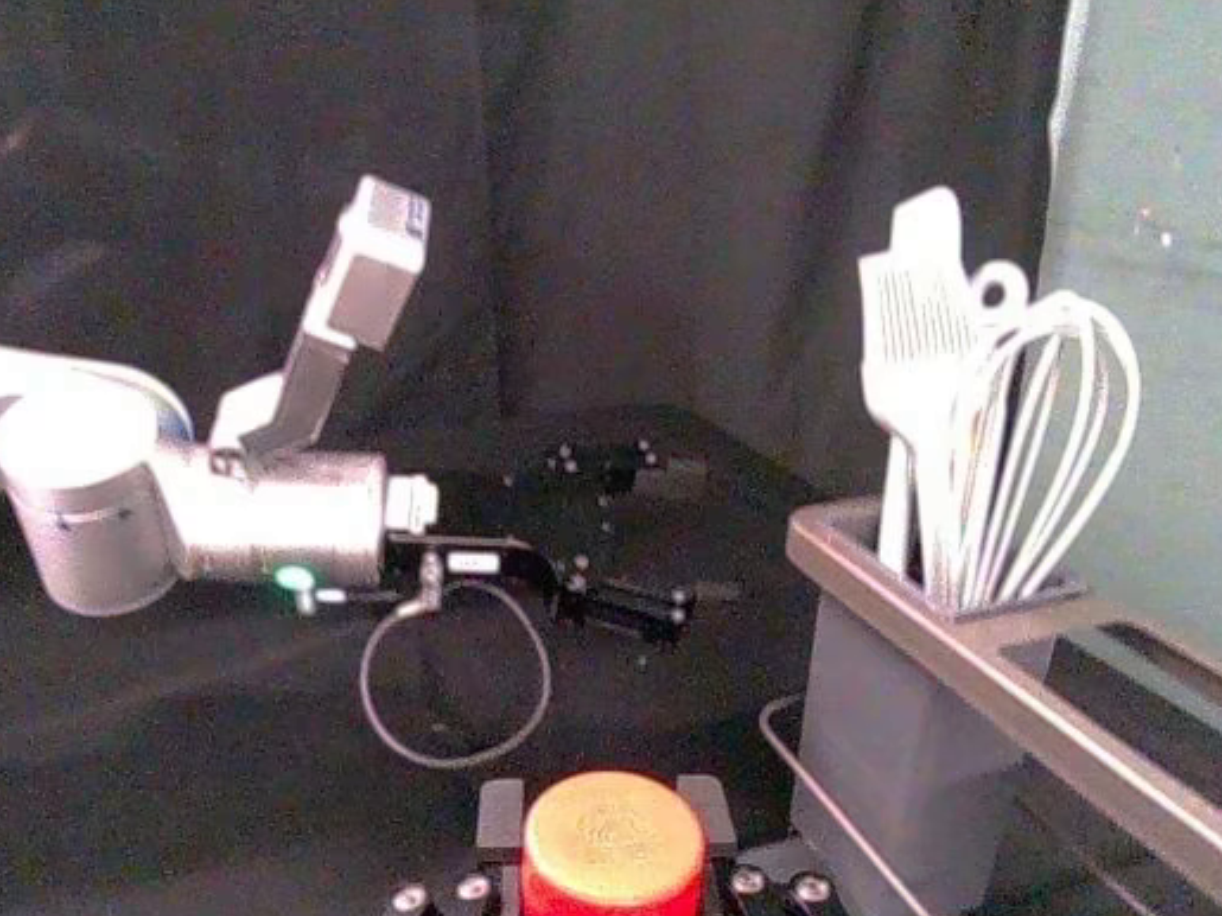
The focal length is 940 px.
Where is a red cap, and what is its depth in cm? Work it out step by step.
Pixel: (615, 845)
Endpoints: (523, 886), (701, 886)
Apparent size = 701 − 523 = 178 px
Real size ≈ 2.5 cm
Depth = focal length × real size ÷ apparent size = 940 × 2.5 ÷ 178 = 13.2 cm
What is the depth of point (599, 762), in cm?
43.4
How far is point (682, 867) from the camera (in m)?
0.127
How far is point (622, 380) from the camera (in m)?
0.869
